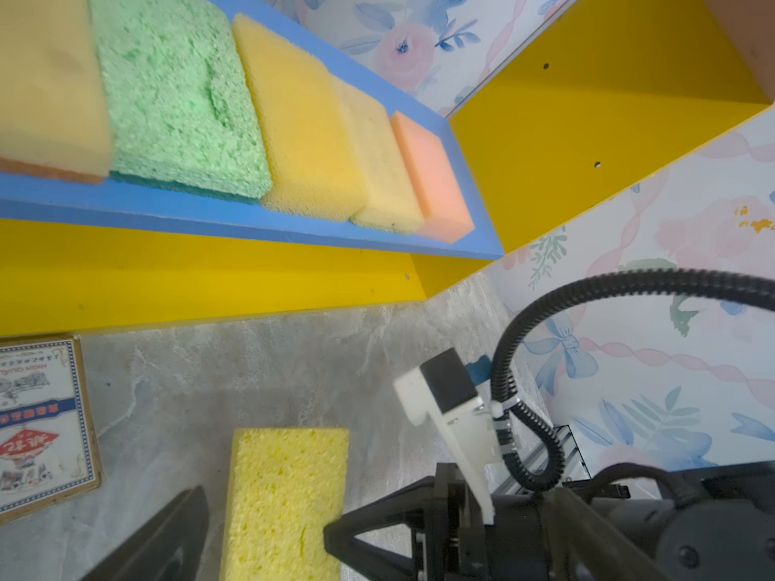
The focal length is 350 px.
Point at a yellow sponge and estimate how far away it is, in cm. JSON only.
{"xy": [280, 573], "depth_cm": 21.0}
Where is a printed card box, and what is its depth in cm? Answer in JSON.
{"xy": [14, 424], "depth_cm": 18.8}
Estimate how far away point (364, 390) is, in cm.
39.5
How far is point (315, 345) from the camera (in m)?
0.371
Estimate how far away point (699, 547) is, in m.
0.125
